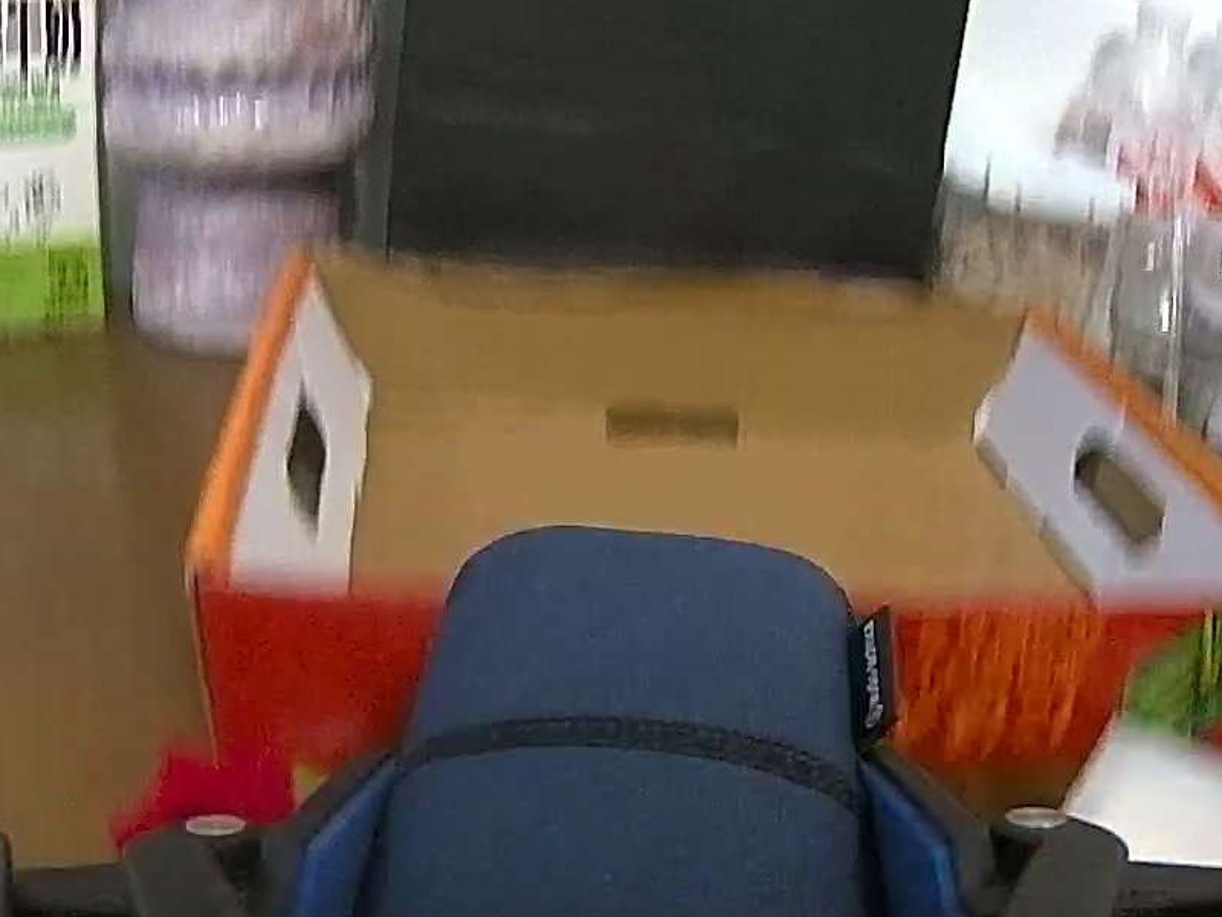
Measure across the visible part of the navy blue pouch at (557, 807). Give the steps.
Physical size: about 6.1 cm
Endpoints: (321, 812), (869, 801)
Size in the image = sqrt((869 - 321)^2 + (812 - 801)^2) = 548 px
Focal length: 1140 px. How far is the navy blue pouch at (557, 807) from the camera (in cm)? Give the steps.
Distance from the camera = focal length * physical size / size in the image = 1140 * 6.1 / 548 = 12.7 cm
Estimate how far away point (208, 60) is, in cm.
44.1
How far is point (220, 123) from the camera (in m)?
0.456
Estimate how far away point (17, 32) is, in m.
0.450
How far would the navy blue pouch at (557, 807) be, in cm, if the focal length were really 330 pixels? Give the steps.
Distance from the camera = focal length * physical size / size in the image = 330 * 6.1 / 548 = 3.7 cm
